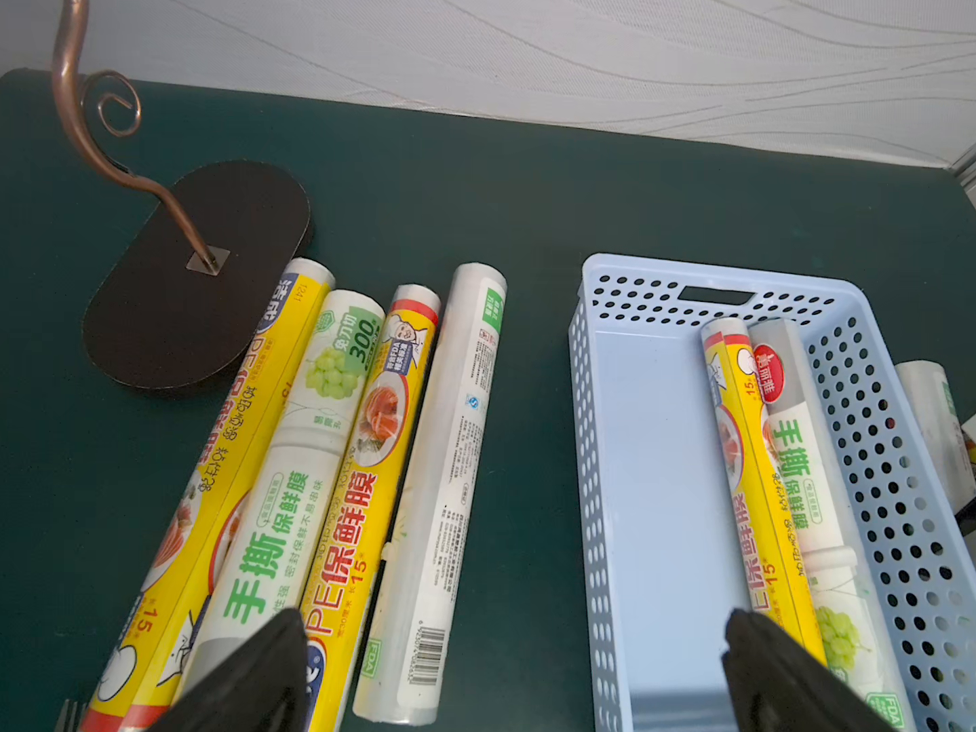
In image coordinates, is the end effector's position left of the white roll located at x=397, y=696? No
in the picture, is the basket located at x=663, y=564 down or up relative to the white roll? Up
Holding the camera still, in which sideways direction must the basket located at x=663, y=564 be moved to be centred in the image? Left
